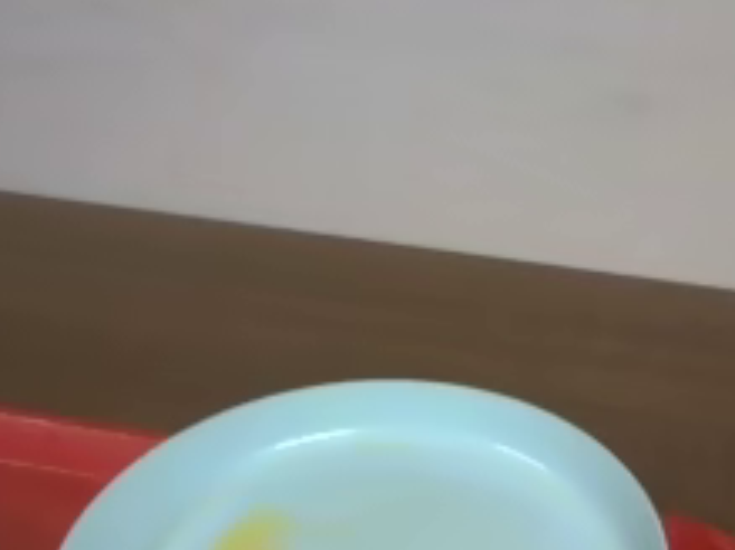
What's the difference between how far the spot at pixel (454, 88) is and how far the spot at pixel (350, 390) is from the camera, in mm? Roughly is fine.
Answer: 201
Does the spot at pixel (327, 370) appear closer to the camera than the spot at pixel (95, 474) in this picture?
Answer: No.
Between the spot at pixel (135, 457) and the spot at pixel (709, 8), which is at greater depth?
Answer: spot at pixel (709, 8)
the spot at pixel (186, 212) further than 400 mm from cam
Answer: Yes.
The spot at pixel (327, 370) to the spot at pixel (709, 8), how far, in mm? Roughly is fine.
Answer: 272
The spot at pixel (454, 88) is how far from the spot at pixel (350, 390), in mm? Roughly is fine.
Answer: 255
